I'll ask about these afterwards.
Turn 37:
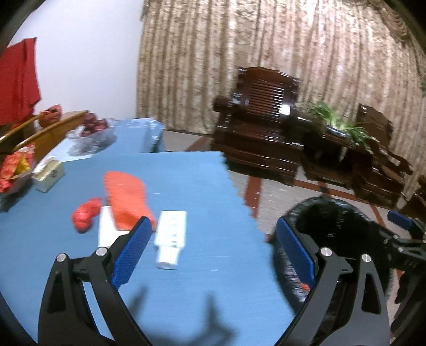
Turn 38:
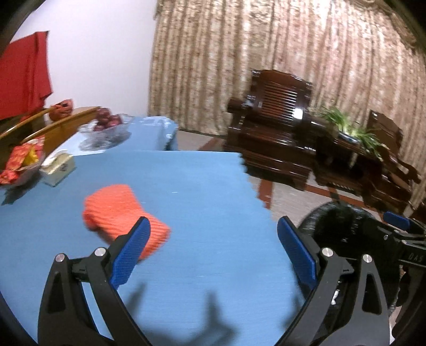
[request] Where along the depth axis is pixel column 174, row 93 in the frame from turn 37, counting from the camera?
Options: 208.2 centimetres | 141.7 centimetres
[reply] 208.2 centimetres
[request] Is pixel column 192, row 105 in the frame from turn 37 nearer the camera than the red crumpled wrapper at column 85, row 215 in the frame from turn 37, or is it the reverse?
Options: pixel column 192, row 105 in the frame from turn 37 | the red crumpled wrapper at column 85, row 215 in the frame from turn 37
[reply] the red crumpled wrapper at column 85, row 215 in the frame from turn 37
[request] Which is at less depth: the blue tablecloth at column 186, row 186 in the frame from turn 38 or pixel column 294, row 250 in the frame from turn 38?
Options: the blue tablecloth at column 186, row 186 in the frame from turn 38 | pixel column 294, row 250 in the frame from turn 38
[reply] pixel column 294, row 250 in the frame from turn 38
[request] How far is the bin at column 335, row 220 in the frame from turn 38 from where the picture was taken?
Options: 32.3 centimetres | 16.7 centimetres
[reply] 32.3 centimetres
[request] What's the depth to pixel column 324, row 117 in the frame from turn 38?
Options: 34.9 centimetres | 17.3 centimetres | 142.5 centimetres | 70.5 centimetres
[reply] 142.5 centimetres
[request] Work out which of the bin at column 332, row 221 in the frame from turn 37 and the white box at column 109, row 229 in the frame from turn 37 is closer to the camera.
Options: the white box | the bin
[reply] the white box
